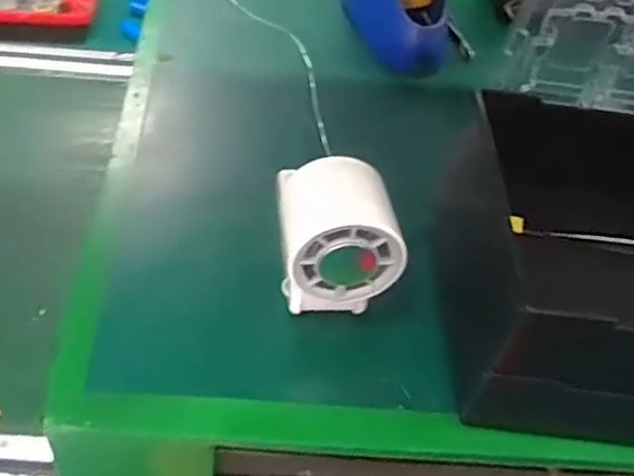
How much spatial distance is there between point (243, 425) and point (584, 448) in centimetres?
18.6

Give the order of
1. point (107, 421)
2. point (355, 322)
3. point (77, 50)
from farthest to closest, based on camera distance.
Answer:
point (77, 50) > point (355, 322) > point (107, 421)

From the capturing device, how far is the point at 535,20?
37.7cm

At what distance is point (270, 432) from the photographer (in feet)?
1.27

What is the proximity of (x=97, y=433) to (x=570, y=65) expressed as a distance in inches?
13.10

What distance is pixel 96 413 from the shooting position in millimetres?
368

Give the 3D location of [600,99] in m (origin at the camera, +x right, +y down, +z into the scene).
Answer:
(0.169, -0.084, 0.431)

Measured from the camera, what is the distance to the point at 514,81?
41.9cm

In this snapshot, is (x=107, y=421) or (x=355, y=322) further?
(x=355, y=322)

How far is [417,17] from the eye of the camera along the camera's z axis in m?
0.66

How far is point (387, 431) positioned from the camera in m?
0.40

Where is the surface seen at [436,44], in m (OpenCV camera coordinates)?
(0.102, -0.168, 0.602)

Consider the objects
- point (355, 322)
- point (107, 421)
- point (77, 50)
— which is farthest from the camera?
point (77, 50)

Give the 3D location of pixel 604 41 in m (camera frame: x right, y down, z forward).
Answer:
(0.157, -0.110, 0.394)

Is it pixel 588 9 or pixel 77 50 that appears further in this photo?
pixel 77 50

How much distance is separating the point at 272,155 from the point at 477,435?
0.799 feet

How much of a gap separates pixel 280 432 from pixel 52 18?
0.57 m

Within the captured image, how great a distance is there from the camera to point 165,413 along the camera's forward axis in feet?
1.24

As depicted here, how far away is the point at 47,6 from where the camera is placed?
74.4cm

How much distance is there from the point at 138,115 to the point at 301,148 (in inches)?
5.26

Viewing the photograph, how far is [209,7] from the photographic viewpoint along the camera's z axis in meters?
0.64

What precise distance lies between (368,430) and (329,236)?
0.11 meters
